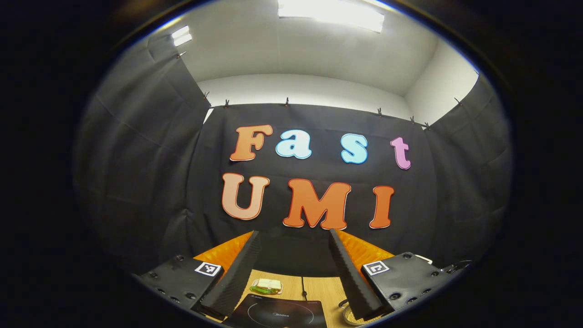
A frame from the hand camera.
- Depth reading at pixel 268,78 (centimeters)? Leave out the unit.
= 211.4
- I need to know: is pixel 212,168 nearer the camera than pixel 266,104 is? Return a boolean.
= True
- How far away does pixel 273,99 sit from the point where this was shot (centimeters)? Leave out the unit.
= 199.9
